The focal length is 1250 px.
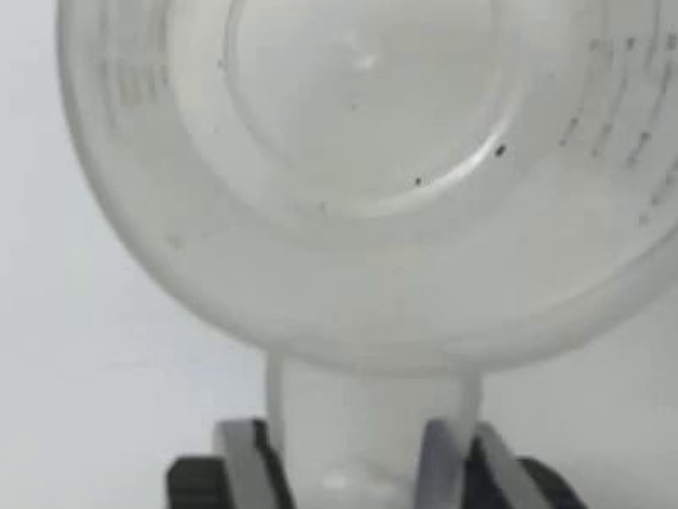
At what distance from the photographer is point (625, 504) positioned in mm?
321

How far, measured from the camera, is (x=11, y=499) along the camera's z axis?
316 mm

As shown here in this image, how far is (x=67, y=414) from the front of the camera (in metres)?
0.312

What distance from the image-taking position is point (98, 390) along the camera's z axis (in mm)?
310

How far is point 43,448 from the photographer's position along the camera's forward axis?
31.3cm

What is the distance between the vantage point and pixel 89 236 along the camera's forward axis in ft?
0.988

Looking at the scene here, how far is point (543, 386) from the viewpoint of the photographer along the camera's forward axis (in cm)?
31.3

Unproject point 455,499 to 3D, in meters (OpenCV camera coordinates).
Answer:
(0.015, 0.033, 0.172)

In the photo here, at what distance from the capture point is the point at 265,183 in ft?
0.568

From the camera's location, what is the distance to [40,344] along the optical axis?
0.307 metres
